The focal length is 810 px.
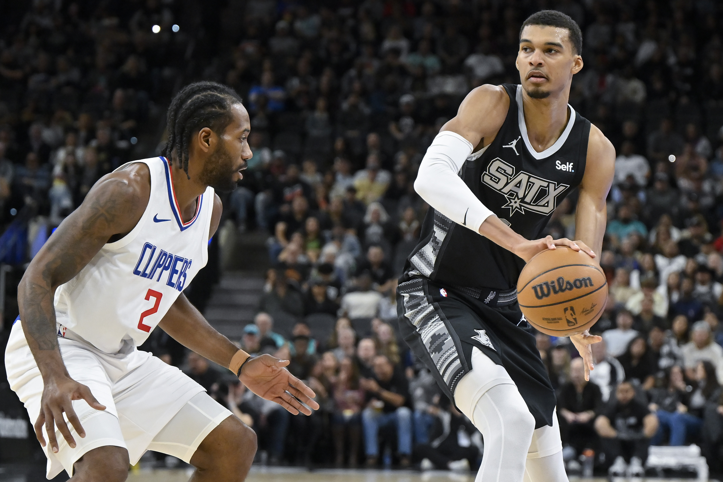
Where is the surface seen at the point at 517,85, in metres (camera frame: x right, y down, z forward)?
(0.75, -0.74, 3.88)

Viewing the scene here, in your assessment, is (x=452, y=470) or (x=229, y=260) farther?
(x=229, y=260)

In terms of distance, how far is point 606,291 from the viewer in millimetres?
3309

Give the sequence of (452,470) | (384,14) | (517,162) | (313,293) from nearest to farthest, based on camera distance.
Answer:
(517,162)
(452,470)
(313,293)
(384,14)

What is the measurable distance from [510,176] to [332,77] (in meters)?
11.5

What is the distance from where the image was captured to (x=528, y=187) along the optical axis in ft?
12.1

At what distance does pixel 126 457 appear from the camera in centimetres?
300

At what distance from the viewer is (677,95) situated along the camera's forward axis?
14000 millimetres

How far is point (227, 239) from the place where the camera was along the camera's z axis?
12.7 meters

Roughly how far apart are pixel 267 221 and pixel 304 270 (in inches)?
72.7

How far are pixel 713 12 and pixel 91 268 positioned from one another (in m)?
14.5

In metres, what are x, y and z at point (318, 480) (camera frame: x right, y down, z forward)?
(-0.42, 2.33, 7.89)

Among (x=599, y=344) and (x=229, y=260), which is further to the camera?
(x=229, y=260)

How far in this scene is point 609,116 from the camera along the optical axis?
1338 centimetres

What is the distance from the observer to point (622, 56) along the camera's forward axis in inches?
570

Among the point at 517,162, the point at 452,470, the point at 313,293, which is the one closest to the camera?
the point at 517,162

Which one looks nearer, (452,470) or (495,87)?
(495,87)

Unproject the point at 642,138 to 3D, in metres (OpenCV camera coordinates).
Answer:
(4.63, -1.69, 13.37)

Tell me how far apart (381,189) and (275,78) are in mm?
3669

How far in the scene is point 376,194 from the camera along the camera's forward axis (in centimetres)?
1282

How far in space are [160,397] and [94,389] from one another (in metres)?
0.40

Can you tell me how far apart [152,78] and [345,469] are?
9345 mm

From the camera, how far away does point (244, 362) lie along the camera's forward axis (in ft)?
12.1
